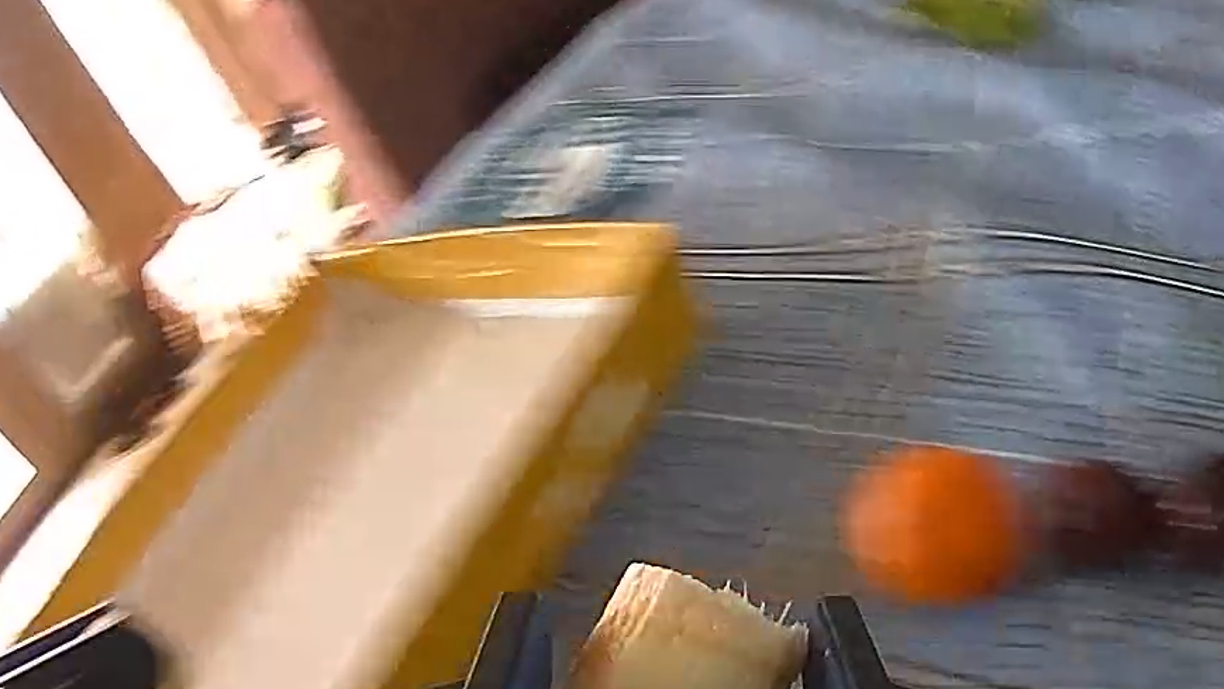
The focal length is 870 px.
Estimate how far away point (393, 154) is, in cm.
140.1
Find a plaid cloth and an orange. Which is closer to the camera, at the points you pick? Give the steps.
Plaid cloth: at (1052, 250), depth ≈ 26.8 cm
Orange: at (935, 529), depth ≈ 19.2 cm
Depths: 19.2 < 26.8
Closer to the camera: orange
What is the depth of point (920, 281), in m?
0.289
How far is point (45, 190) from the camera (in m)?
2.453
